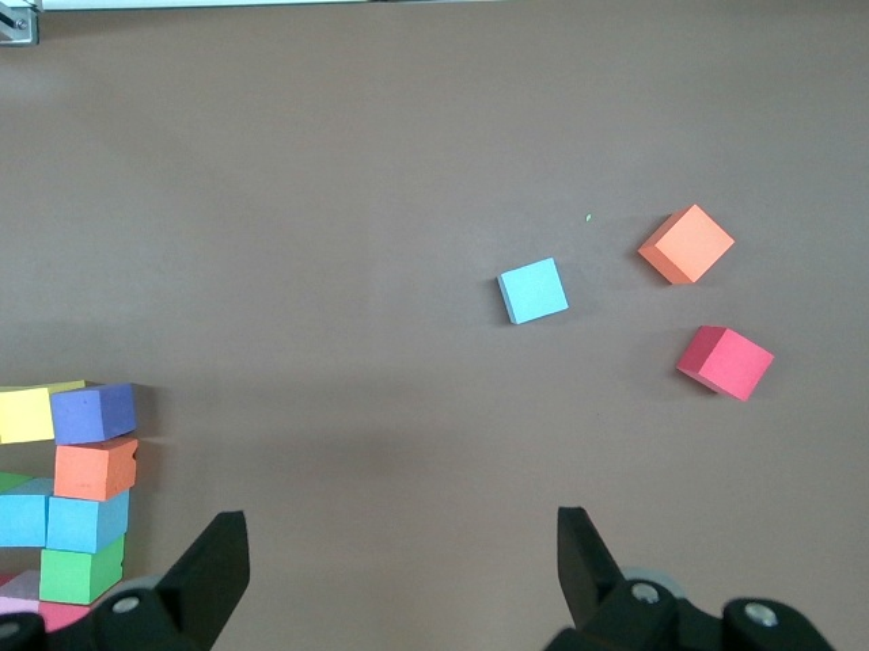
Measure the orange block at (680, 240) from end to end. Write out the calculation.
Real span ≈ 6.7 cm
Edges: (663, 224), (708, 268)
Span in the image = √((708 − 663)² + (268 − 224)²) = 63 px
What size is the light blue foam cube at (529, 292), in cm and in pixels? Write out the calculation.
Real span ≈ 6.2 cm
Edges: (505, 300), (560, 283)
Span in the image = √((560 − 505)² + (300 − 283)²) = 58 px
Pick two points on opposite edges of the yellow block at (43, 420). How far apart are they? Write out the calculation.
Real span ≈ 6.2 cm
Edges: (40, 387), (46, 439)
Span in the image = √((46 − 40)² + (439 − 387)²) = 52 px
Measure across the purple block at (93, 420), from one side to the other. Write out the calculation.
Real span ≈ 6.4 cm
Edges: (90, 386), (96, 442)
Span in the image = √((96 − 90)² + (442 − 386)²) = 56 px
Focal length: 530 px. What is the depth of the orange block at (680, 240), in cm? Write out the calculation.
Distance from the camera = focal length × real span / span in the image = 530 × 6.7 / 63 = 56.4 cm
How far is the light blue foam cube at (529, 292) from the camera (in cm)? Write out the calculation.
Distance from the camera = focal length × real span / span in the image = 530 × 6.2 / 58 = 56.7 cm
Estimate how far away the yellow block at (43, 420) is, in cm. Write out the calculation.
Distance from the camera = focal length × real span / span in the image = 530 × 6.2 / 52 = 63.2 cm
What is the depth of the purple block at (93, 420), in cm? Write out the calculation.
Distance from the camera = focal length × real span / span in the image = 530 × 6.4 / 56 = 60.6 cm
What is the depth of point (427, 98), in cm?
62.6
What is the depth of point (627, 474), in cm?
63.6
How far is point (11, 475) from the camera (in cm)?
66.1
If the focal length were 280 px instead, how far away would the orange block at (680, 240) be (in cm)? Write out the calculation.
Distance from the camera = focal length × real span / span in the image = 280 × 6.7 / 63 = 29.8 cm
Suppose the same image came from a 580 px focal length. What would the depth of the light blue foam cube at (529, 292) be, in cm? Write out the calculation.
Distance from the camera = focal length × real span / span in the image = 580 × 6.2 / 58 = 62.0 cm
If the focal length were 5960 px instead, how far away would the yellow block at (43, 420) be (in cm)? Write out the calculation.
Distance from the camera = focal length × real span / span in the image = 5960 × 6.2 / 52 = 710.6 cm
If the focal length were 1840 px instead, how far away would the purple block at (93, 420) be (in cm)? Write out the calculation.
Distance from the camera = focal length × real span / span in the image = 1840 × 6.4 / 56 = 210.3 cm
